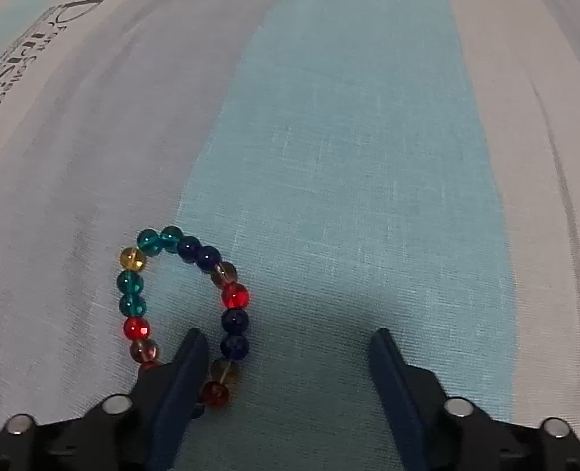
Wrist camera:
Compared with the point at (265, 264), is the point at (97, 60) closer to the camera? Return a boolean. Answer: false
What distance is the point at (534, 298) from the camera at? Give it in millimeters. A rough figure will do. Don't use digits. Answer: one hundred twenty-nine millimetres
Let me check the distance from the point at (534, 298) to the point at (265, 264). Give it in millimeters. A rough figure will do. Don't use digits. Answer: one hundred twenty millimetres
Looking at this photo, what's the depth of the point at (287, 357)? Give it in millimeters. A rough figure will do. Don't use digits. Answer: one hundred twenty-one millimetres
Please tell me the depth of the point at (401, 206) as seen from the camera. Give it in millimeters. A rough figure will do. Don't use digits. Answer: one hundred forty-nine millimetres
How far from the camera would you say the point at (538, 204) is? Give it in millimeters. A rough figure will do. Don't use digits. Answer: one hundred fifty-one millimetres
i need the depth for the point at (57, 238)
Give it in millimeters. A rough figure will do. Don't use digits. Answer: one hundred forty millimetres
